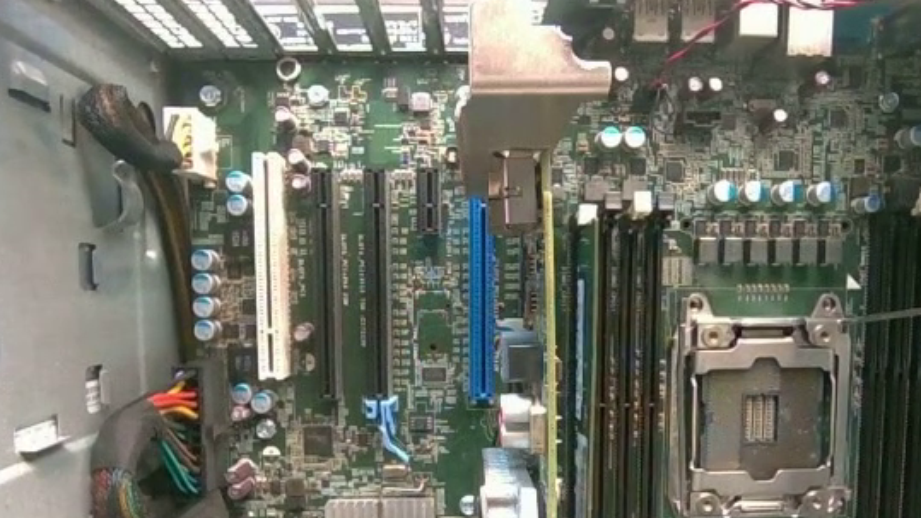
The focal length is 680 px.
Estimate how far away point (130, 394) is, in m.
0.23
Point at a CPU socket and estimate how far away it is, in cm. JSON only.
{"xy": [761, 383], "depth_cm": 27.7}
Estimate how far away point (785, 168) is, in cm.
27.1
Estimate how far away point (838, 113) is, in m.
0.27
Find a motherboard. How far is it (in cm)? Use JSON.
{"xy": [745, 207], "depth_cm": 27.2}
